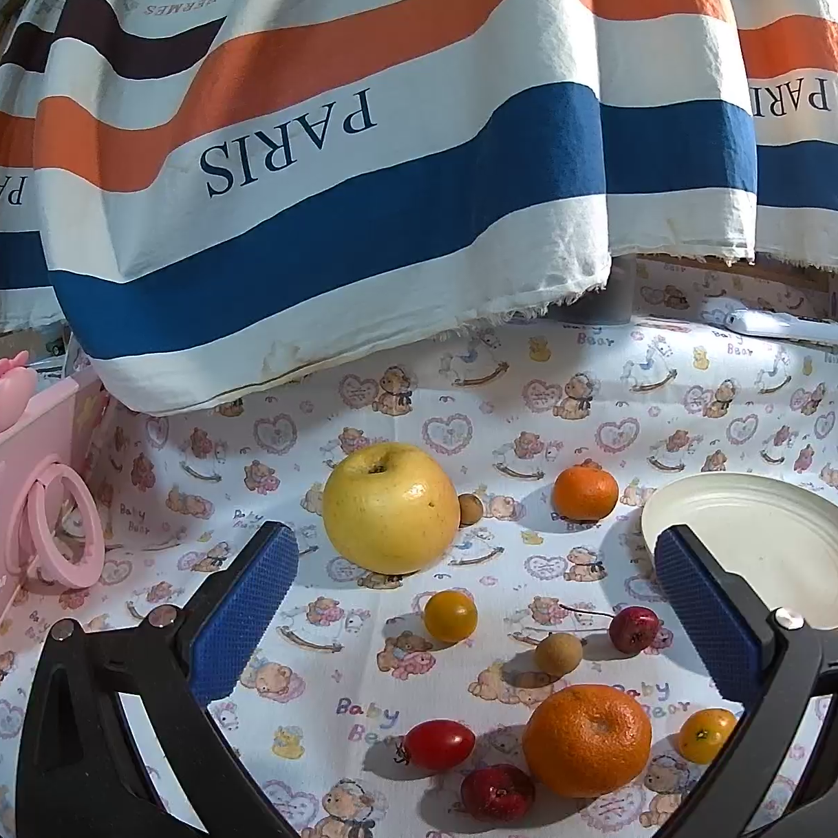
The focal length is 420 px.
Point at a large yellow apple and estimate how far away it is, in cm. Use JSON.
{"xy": [389, 501], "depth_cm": 22.6}
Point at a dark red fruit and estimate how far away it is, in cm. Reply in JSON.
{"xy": [634, 628], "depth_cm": 18.1}
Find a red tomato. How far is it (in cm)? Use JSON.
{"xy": [435, 746], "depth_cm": 12.4}
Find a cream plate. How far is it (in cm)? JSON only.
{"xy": [802, 553], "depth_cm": 23.0}
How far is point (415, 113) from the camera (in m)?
0.211
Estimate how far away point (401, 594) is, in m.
0.235
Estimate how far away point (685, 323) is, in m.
0.343
